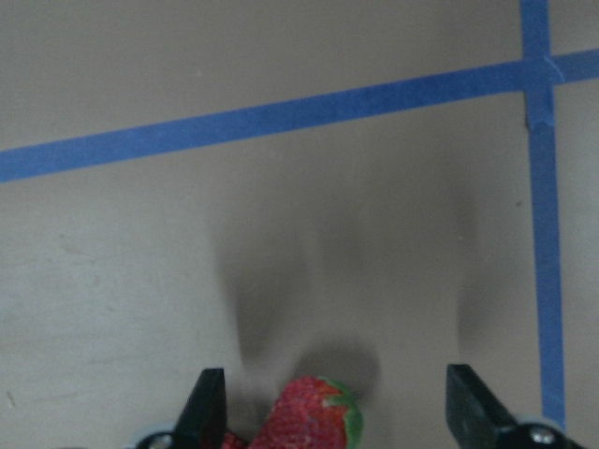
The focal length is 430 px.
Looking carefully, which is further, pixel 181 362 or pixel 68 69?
pixel 181 362

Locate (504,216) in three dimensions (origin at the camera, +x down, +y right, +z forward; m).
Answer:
(-0.003, 0.076, 0.162)

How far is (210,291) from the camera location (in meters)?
0.159

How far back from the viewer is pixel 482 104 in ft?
0.501

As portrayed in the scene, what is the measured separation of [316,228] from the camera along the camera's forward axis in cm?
15.7

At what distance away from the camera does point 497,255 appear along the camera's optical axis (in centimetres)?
16.4

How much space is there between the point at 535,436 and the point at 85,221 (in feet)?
0.486

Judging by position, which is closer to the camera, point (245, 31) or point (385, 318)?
point (245, 31)

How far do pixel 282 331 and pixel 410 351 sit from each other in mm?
51

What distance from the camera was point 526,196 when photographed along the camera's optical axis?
16.1 cm

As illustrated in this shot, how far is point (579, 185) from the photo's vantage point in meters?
0.161

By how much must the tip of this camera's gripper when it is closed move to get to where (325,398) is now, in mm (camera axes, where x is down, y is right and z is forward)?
(1, -4, -11)

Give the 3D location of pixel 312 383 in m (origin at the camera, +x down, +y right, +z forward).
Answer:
(0.056, 0.004, 0.155)

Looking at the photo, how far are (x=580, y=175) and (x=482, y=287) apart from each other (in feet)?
0.180

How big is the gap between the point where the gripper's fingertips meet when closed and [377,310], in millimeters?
31

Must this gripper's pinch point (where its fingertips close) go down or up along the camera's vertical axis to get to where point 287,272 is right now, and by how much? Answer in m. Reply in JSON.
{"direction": "up", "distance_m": 0.041}

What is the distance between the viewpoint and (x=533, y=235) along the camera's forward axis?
0.164 metres

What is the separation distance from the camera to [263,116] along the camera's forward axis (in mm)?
148

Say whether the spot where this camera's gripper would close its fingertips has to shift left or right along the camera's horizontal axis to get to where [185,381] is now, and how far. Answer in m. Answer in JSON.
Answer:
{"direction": "left", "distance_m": 0.056}

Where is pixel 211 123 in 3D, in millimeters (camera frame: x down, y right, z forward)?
(-35, -30, 147)

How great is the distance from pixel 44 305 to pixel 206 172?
0.076 m

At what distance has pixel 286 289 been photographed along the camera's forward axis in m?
0.161

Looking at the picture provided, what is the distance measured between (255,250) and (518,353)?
11.3 cm

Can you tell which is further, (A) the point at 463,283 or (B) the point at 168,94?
(A) the point at 463,283

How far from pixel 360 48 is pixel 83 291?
0.422 ft
